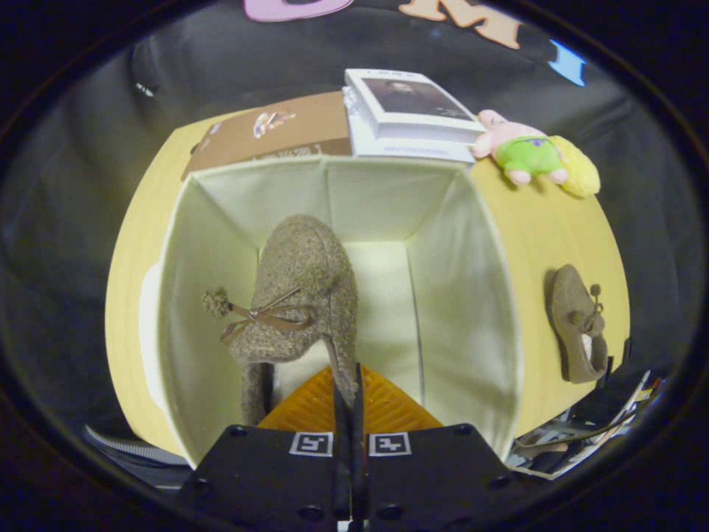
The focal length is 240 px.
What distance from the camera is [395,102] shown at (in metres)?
0.271

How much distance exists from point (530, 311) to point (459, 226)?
24.2 cm

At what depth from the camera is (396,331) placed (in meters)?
0.259

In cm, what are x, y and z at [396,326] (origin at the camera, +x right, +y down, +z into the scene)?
(4.8, 7.7, 26.2)

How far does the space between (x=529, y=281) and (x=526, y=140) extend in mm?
289

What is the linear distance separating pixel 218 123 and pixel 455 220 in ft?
1.633

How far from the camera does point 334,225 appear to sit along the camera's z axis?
24.6 centimetres

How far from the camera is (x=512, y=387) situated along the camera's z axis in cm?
10.1

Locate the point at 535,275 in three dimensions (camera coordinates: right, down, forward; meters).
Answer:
(0.288, 0.015, 0.308)

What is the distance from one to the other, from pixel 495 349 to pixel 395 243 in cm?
19.6

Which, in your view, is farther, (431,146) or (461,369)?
(431,146)

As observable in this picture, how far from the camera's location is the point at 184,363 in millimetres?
121

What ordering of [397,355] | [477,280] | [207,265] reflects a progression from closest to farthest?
1. [477,280]
2. [207,265]
3. [397,355]

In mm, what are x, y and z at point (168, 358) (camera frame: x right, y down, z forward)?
(-115, 64, 106)

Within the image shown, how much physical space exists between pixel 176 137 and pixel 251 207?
621mm

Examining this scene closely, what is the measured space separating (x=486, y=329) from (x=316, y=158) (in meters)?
0.172

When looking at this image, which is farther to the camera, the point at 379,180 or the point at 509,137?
the point at 509,137

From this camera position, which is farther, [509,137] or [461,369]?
[509,137]

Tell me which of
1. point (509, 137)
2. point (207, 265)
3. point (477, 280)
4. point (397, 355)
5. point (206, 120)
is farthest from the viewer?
point (206, 120)

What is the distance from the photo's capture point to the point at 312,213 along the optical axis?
0.218 metres

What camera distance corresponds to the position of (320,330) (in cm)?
12.1

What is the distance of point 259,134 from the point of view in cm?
29.7

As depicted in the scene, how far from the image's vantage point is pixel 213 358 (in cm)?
15.7
